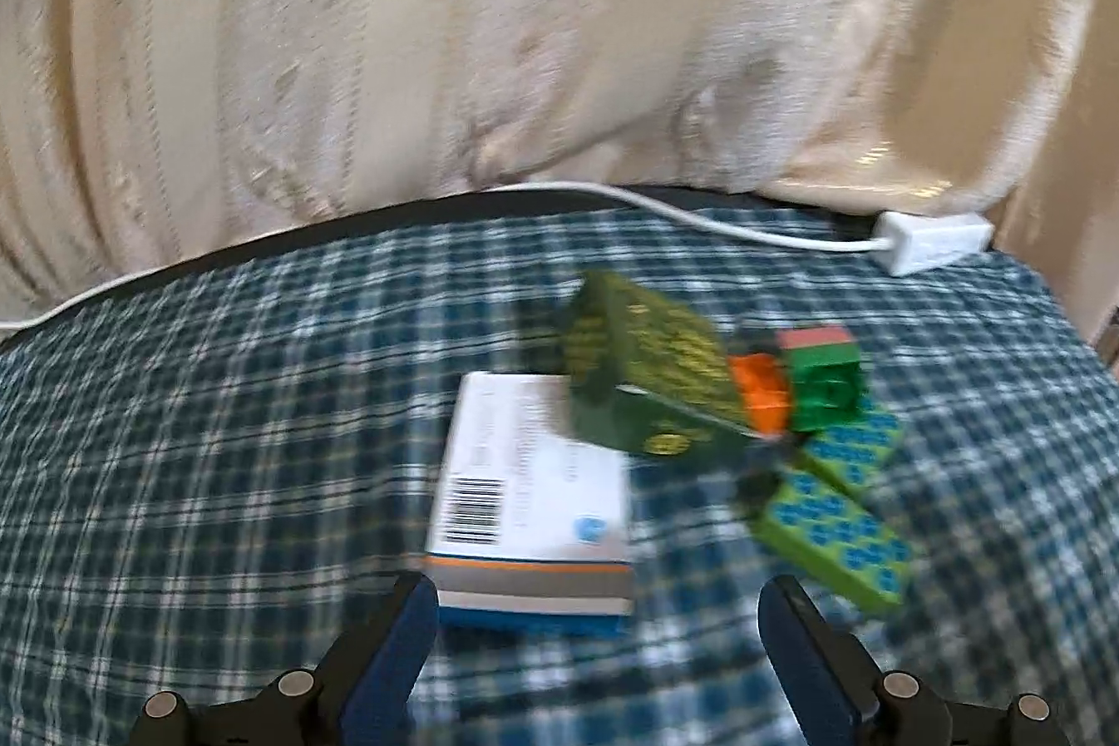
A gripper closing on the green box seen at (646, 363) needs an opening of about 7 cm.
